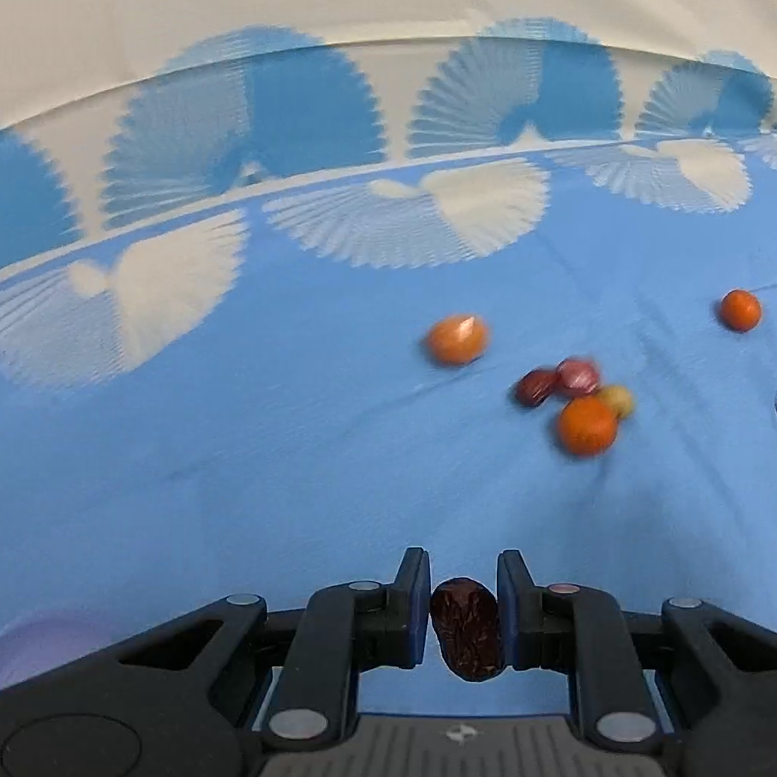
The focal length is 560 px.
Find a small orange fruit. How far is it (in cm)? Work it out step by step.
Location: (588, 425)
Opposite edges: (559, 435), (616, 416)
Apparent size = √((616 − 559)² + (435 − 416)²) = 60 px
True size ≈ 3.8 cm
Depth = focal length × true size / apparent size = 560 × 3.8 / 60 = 35.5 cm
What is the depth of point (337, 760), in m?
0.053
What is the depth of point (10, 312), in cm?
38.1
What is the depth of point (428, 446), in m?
0.352
